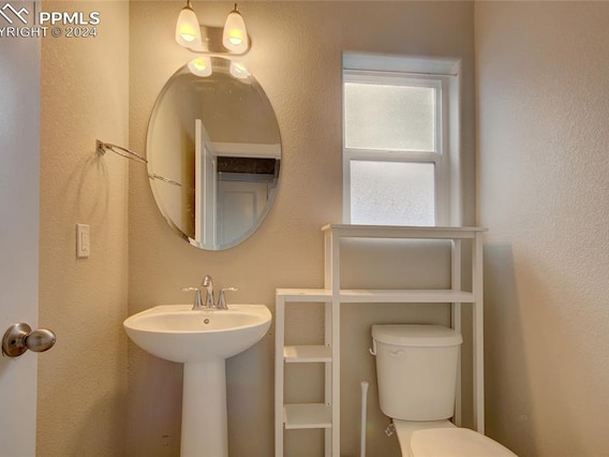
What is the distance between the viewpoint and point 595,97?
1.12m

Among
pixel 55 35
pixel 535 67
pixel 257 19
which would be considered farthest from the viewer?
pixel 257 19

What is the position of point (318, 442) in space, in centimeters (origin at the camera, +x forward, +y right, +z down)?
(165, 7, 103)

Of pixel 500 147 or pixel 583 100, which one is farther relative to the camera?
pixel 500 147

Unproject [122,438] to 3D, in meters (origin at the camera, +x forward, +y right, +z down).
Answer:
(1.56, -0.82, 0.95)

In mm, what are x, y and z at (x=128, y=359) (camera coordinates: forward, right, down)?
(1599, -818, 610)

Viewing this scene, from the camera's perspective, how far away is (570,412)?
3.90ft

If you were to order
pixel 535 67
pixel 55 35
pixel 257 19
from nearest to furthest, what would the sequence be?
pixel 55 35 < pixel 535 67 < pixel 257 19

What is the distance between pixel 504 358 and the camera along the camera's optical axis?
60.2 inches

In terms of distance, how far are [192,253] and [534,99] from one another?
1619 millimetres

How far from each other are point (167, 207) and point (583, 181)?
167cm

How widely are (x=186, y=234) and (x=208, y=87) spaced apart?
72cm

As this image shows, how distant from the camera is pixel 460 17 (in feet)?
5.84

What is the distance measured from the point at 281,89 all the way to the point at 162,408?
1.62 metres

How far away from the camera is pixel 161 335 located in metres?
1.21

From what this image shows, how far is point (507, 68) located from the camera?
1528 mm

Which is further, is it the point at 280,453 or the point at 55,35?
the point at 280,453

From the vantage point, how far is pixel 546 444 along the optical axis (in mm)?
1287

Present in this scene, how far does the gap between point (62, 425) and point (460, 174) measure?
194 centimetres

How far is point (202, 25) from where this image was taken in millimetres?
1674

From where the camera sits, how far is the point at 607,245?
107cm

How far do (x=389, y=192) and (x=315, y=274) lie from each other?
587mm
